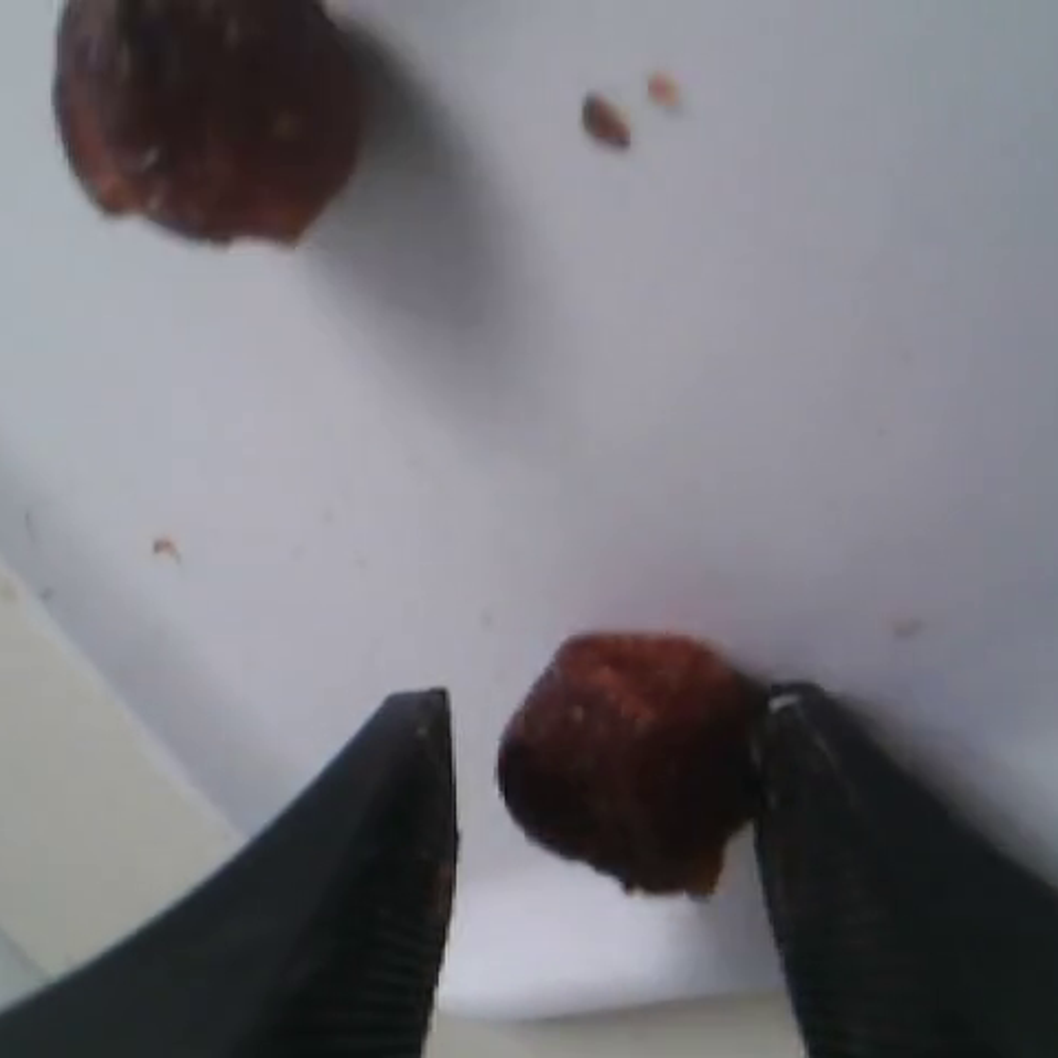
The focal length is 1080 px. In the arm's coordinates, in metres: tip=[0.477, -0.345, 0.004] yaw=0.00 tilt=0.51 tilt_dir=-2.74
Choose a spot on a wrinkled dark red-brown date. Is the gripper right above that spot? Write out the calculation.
Wrinkled dark red-brown date: at (629, 761)
Going straight down, the gripper lands at: (606, 769)
Error right in the image ≈ 0.002 m
Error up in the image ≈ 0.002 m
Image right, in the arm's axes = (cos(yaw), sin(yaw)) = (cos(0.00), sin(0.00)) = (1.000, 0.000)
Image up, in the arm's axes = (-sin(yaw), cos(yaw)) = (0.000, 1.000)
Move = error right * image right + error up * image up = 0.002 * (1.000, 0.000) + 0.002 * (0.000, 1.000) = (0.002, 0.002) m
Goal = tip + move = (0.477, -0.345) + (0.002, 0.002) = (0.479, -0.343) m
Length of the move = sqrt(0.002^2 + 0.002^2) = 0.003 m
Lined up (within 0.02 m)? 0.003 < 0.02, so yes
